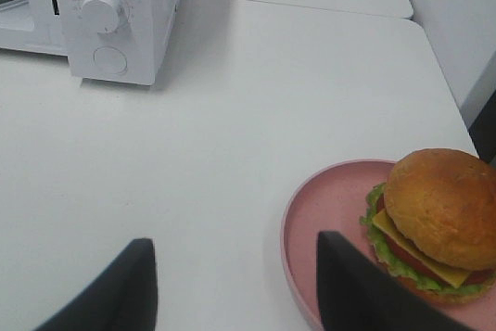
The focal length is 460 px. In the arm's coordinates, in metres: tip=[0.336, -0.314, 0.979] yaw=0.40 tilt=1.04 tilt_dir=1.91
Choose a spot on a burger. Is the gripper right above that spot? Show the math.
Burger: at (439, 219)
Where the gripper would land: below the image
Gap right in the image ≈ 0.177 m
Gap up in the image ≈ 0.120 m
Image right, in the arm's axes = (cos(yaw), sin(yaw)) = (cos(0.40), sin(0.40)) = (0.921, 0.389)
Image up, in the arm's axes = (-sin(yaw), cos(yaw)) = (-0.389, 0.921)
Move = gap right × image right + gap up × image up = 0.177 × (0.921, 0.389) + 0.120 × (-0.389, 0.921) = (0.116, 0.179) m
New position = tip + move = (0.336, -0.314) + (0.116, 0.179) = (0.452, -0.135) m
Distance to move = √(0.116² + 0.179²) = 0.213 m
Lined up (within 0.02 m)? 0.213 ≥ 0.02, so no
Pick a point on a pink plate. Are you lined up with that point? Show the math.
Pink plate: at (324, 224)
Where the gripper would land: below the image
Gap right in the image ≈ 0.116 m
Gap up in the image ≈ 0.153 m
Image right, in the arm's axes = (cos(yaw), sin(yaw)) = (cos(0.40), sin(0.40)) = (0.921, 0.389)
Image up, in the arm's axes = (-sin(yaw), cos(yaw)) = (-0.389, 0.921)
Move = gap right × image right + gap up × image up = 0.116 × (0.921, 0.389) + 0.153 × (-0.389, 0.921) = (0.047, 0.186) m
New position = tip + move = (0.336, -0.314) + (0.047, 0.186) = (0.383, -0.128) m
Distance to move = √(0.047² + 0.186²) = 0.192 m
Lined up (within 0.02 m)? 0.192 ≥ 0.02, so no
